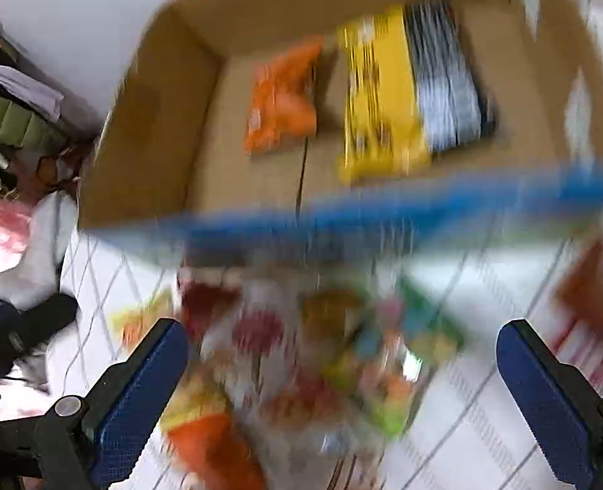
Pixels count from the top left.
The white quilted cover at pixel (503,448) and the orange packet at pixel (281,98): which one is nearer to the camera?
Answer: the white quilted cover
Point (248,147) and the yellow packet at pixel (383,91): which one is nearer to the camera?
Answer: the yellow packet at pixel (383,91)
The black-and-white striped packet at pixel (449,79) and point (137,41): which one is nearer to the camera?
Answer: the black-and-white striped packet at pixel (449,79)
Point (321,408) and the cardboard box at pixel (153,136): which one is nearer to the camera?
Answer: point (321,408)
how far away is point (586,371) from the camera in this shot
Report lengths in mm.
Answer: 215 millimetres
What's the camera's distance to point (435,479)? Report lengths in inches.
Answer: 9.9 inches
